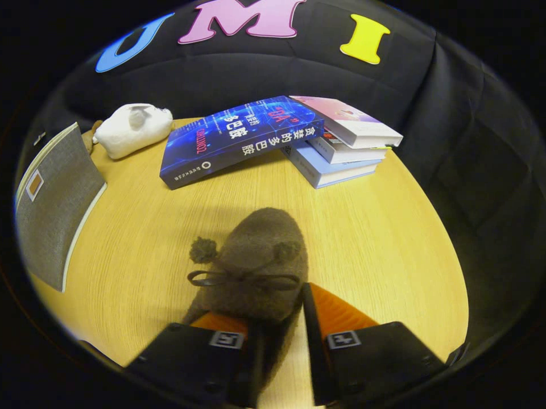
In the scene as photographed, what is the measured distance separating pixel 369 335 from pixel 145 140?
469 millimetres

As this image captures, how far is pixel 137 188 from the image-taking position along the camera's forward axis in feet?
0.88

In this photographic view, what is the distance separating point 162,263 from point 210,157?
17.6 centimetres

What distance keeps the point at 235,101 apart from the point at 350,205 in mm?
513

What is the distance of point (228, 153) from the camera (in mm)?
260

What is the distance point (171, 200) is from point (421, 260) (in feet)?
1.30

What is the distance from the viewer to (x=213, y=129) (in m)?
0.29

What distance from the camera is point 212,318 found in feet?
0.29

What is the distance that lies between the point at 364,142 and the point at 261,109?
0.20 m

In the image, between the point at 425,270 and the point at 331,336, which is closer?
the point at 331,336

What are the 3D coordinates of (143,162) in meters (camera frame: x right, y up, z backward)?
(-0.275, 0.104, -0.315)

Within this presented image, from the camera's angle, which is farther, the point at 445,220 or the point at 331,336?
the point at 445,220

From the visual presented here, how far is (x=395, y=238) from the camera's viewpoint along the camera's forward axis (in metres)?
0.23

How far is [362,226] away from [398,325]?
204 millimetres

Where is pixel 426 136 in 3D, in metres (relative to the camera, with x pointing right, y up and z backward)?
(0.645, 0.349, -0.542)

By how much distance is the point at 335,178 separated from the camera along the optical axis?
0.976 feet

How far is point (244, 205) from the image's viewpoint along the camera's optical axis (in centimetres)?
25.5

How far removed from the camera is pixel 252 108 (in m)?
0.32

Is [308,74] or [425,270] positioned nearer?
[425,270]

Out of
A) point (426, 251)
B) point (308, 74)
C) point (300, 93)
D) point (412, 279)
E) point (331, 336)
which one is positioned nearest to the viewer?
point (331, 336)

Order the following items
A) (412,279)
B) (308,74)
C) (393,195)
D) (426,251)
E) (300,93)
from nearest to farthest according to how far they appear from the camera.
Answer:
(412,279)
(426,251)
(393,195)
(308,74)
(300,93)

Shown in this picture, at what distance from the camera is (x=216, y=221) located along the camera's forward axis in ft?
0.77

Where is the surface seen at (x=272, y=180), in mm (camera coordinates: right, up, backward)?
(-1, 44, -295)
